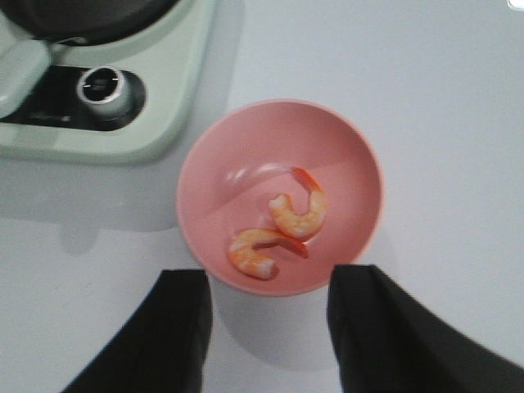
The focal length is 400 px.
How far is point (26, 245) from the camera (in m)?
0.322
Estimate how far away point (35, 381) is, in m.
0.285
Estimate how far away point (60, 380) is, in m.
0.284
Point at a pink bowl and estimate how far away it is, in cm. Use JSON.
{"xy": [235, 167], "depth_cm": 30.4}
